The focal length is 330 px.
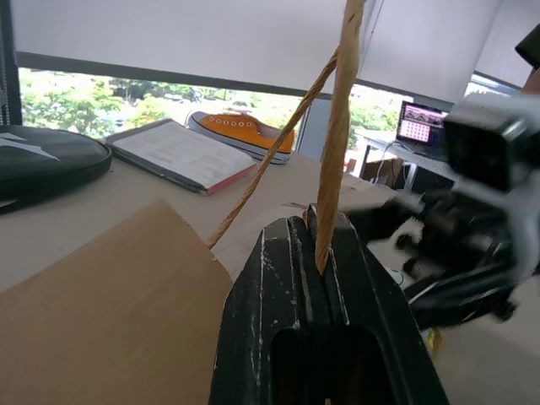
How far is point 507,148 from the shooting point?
0.510 ft

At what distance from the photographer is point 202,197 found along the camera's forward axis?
50.5 centimetres

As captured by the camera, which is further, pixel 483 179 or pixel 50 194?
pixel 50 194

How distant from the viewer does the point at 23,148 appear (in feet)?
1.426

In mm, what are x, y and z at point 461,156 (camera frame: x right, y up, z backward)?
(103, 25, -178)

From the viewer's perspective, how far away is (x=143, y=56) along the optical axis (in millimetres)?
753

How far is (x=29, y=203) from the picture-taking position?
38.7 centimetres

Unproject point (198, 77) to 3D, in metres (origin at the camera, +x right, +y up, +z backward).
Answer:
(-0.188, 0.331, -0.878)

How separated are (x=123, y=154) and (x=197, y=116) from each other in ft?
0.895

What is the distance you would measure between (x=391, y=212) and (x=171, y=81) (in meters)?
0.770

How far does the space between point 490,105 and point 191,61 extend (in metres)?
0.809

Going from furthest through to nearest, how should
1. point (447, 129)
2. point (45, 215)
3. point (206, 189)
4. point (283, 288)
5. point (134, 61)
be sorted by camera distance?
point (134, 61), point (206, 189), point (45, 215), point (447, 129), point (283, 288)

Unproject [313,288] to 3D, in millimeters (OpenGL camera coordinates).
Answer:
(8, -16, -62)

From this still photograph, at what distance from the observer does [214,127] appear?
74.5cm

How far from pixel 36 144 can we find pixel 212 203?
255mm

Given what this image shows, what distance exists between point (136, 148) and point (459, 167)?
19.49 inches

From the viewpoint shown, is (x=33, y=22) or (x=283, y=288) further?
(x=33, y=22)

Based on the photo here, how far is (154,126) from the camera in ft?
2.048

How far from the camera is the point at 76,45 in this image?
642 millimetres

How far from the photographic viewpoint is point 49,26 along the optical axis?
0.595 m

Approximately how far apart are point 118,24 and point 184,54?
0.173m

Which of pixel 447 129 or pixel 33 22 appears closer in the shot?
pixel 447 129

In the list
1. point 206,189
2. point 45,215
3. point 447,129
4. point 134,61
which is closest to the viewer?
point 447,129
